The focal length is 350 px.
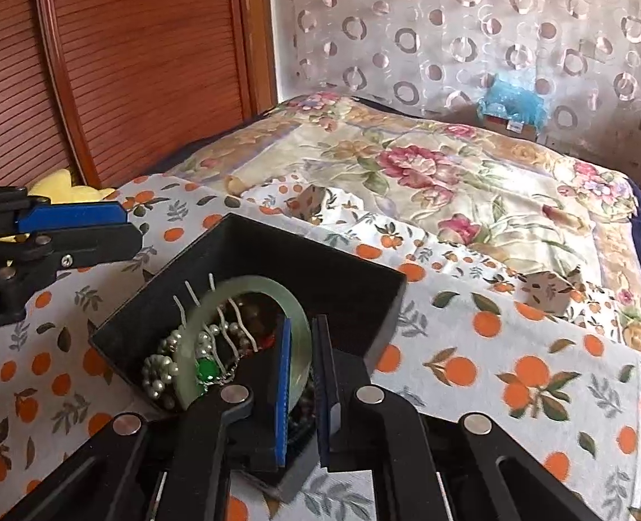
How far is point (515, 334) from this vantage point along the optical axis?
0.209 meters

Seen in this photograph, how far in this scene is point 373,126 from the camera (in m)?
1.177

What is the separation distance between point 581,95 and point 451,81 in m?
0.752

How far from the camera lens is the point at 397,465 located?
2.28 inches

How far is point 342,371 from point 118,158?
0.978 metres

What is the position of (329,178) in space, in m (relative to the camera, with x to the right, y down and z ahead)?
(0.025, -0.219, 0.912)

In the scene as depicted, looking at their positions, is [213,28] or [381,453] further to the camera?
[213,28]

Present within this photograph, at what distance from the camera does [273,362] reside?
9.4 cm

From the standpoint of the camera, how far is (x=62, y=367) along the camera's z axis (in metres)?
0.195

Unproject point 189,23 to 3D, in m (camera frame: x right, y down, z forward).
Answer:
(-0.401, -0.735, 0.838)

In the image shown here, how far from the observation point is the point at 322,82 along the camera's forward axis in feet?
6.506

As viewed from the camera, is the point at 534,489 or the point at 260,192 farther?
the point at 260,192

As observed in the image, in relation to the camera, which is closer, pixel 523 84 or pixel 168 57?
pixel 168 57

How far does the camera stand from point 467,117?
1.700 metres

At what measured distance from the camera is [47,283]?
0.101m

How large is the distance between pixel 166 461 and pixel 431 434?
6.2cm

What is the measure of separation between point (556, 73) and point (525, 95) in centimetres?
23.0

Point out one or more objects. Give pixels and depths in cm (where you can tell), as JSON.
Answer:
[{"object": "pale green jade bangle", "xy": [247, 282]}, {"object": "black open box", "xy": [314, 250], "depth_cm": 20.1}, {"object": "yellow plush toy", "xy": [62, 188], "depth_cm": 51.3}]
